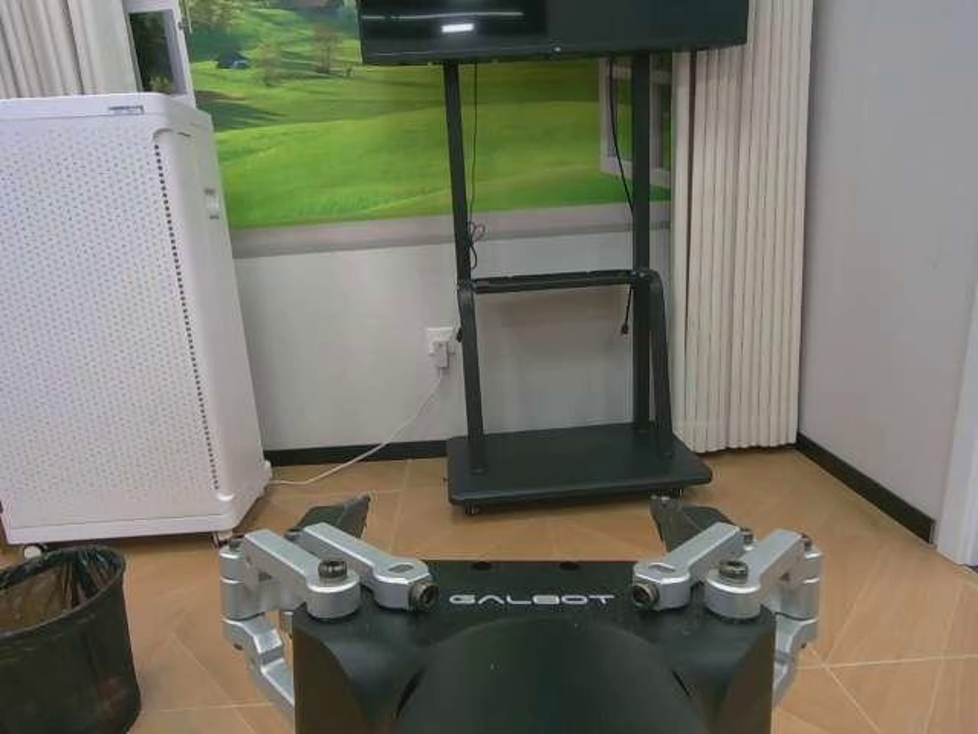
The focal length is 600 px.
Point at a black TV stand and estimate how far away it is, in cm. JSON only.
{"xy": [636, 457], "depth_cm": 166.3}
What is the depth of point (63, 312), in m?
1.314
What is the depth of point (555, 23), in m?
1.440
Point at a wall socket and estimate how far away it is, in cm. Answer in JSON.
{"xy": [439, 337], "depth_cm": 187.7}
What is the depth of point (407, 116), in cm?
171.7
